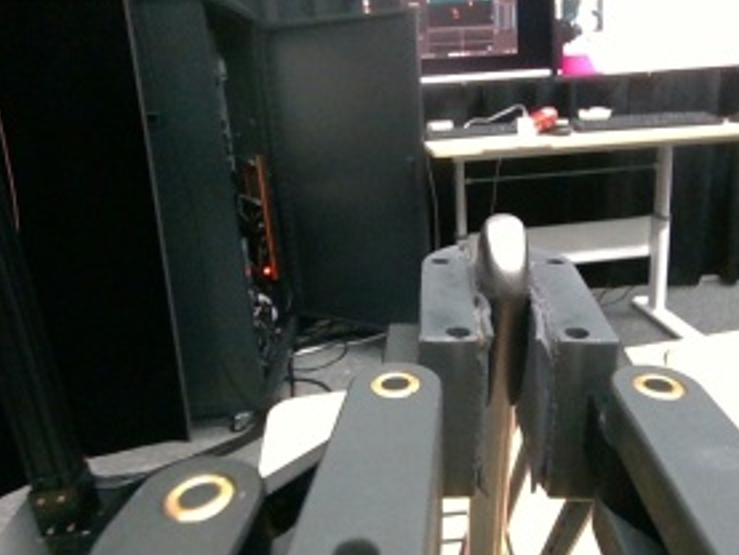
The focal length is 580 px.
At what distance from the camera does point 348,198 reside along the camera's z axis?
1879 mm

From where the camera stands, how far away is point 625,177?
6.885ft

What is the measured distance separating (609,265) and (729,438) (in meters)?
2.458

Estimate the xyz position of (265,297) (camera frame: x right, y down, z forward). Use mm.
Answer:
(-329, 63, 1931)

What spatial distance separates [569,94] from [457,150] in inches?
30.18

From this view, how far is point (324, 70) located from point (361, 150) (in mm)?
267

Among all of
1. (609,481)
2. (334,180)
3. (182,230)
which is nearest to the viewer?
(609,481)

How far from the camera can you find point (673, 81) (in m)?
1.950

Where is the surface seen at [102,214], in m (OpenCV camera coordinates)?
(-0.555, -0.133, 1.284)

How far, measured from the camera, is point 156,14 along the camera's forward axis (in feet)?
4.311

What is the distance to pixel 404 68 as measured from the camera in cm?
160.3

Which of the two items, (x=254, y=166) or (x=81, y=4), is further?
(x=254, y=166)

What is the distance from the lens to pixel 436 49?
1.760 metres

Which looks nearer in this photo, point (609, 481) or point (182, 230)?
point (609, 481)

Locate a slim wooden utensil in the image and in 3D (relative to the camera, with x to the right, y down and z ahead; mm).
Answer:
[502, 262], at (22, -2, 92)

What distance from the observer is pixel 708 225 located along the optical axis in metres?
2.270

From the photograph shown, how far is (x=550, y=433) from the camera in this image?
3.13 inches

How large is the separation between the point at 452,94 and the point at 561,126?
0.433 m
